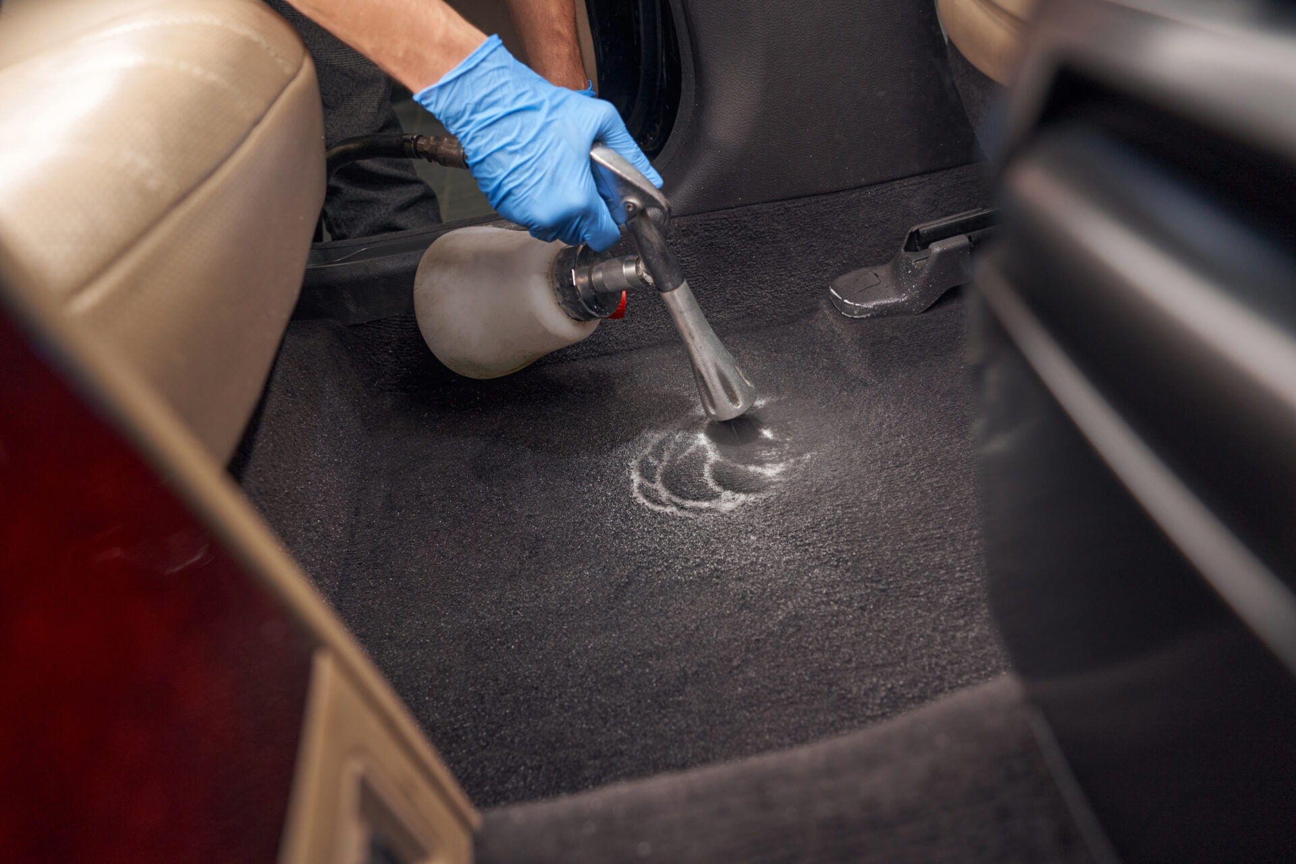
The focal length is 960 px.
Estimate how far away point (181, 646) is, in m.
0.28
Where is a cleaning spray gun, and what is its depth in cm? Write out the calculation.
Position in the image: (553, 283)
Endpoints: (328, 162), (752, 387)
Size in the image = sqrt((752 - 328)**2 + (387 - 162)**2) = 480 px
Real size ~ 31.7 cm
Distance = focal length * real size / size in the image = 960 * 31.7 / 480 = 63.4 cm
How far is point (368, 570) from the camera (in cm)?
59.7
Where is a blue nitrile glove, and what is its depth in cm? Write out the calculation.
Position in the image: (532, 145)
Endpoints: (456, 67), (619, 233)
Size in the image = sqrt((619 - 456)**2 + (233 - 67)**2) = 233 px
Real size ~ 14.2 cm
Distance = focal length * real size / size in the image = 960 * 14.2 / 233 = 58.5 cm
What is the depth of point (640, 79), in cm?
72.8
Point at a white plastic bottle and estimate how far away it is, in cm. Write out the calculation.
Position in the image: (491, 302)
Endpoints: (419, 266), (578, 341)
Size in the image = sqrt((578 - 419)**2 + (341 - 266)**2) = 176 px
Real size ~ 12.0 cm
Distance = focal length * real size / size in the image = 960 * 12.0 / 176 = 65.5 cm
